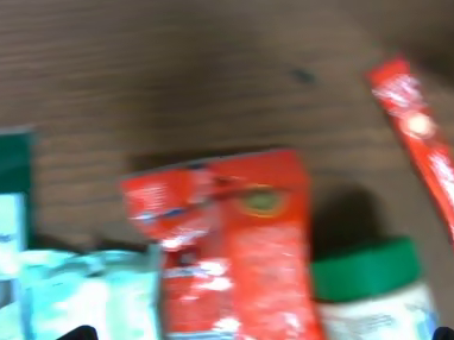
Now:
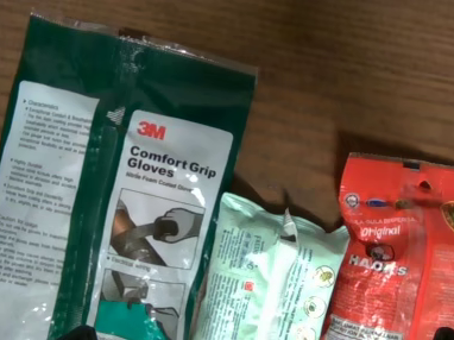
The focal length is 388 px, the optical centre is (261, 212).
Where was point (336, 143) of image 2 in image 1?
[129, 168]
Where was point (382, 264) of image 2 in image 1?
[192, 268]
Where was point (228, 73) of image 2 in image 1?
out of view
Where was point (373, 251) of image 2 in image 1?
[183, 258]
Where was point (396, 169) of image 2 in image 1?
[181, 175]
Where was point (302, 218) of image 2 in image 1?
[114, 250]
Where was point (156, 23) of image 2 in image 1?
out of view
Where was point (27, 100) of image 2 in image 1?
out of view
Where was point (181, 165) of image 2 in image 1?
out of view
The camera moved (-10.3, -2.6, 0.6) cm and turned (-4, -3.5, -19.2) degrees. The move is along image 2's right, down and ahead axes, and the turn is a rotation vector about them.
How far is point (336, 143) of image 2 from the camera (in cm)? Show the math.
In image 1: (129, 168)
Lens distortion: small
Corrected for the turn = (129, 168) rotated by (4, 3.5, 19.2) degrees = (179, 105)
Parallax in x = 179 - 336 = -157 px
Pixels from centre = 179 - 261 = -82 px
Depth = (focal length × move right - pixels from centre × move ahead) / parallax = (388 × (-10.3) - (-82) × 0.6) / (-157) = (-3996.4 - (-49.2)) / (-157) = -3947.2 / (-157) = 25.1 cm
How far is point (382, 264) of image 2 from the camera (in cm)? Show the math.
In image 1: (192, 268)
Lens distortion: small
Corrected for the turn = (192, 268) rotated by (4, 3.5, 19.2) degrees = (206, 219)
Parallax in x = 206 - 382 = -176 px
Pixels from centre = 206 - 261 = -55 px
Depth = (focal length × move right - pixels from centre × move ahead) / parallax = (388 × (-10.3) - (-55) × 0.6) / (-176) = (-3996.4 - (-33)) / (-176) = -3963.4 / (-176) = 22.5 cm
